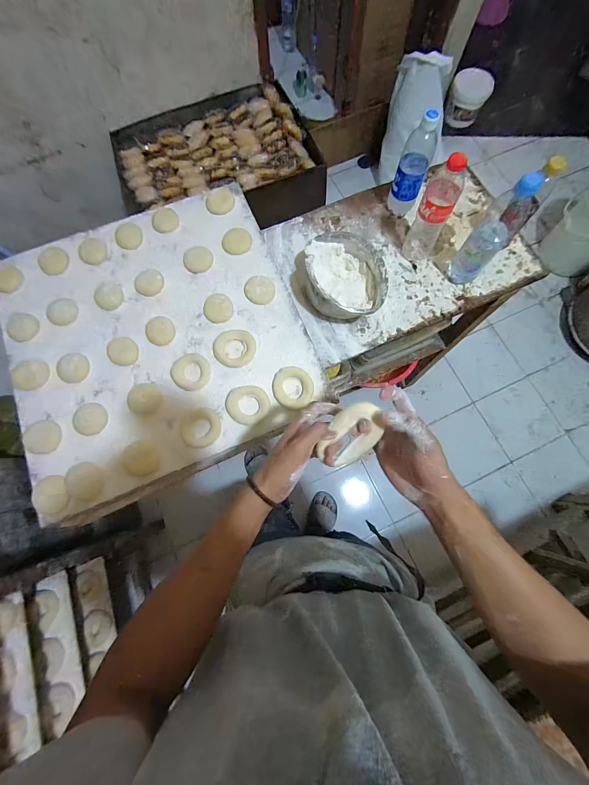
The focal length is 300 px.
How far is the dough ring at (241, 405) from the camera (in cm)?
57.3
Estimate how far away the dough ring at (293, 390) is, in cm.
57.9
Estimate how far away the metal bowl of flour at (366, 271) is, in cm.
64.8
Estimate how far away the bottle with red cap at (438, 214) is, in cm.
63.2
